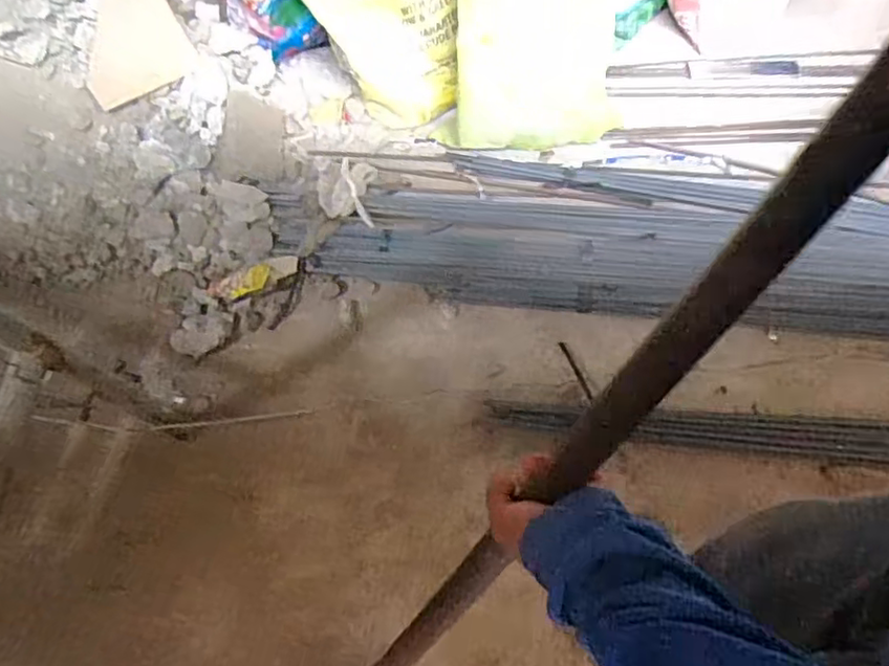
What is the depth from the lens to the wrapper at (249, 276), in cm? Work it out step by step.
Opposite edges: (213, 296), (299, 260)
Real span across the view ~ 18.7 cm
Span in the image = sqrt((299 - 213)**2 + (296 - 260)**2) = 93 px
Focal length ~ 680 px
Distance = focal length * real span / span in the image = 680 * 18.7 / 93 = 136.7 cm
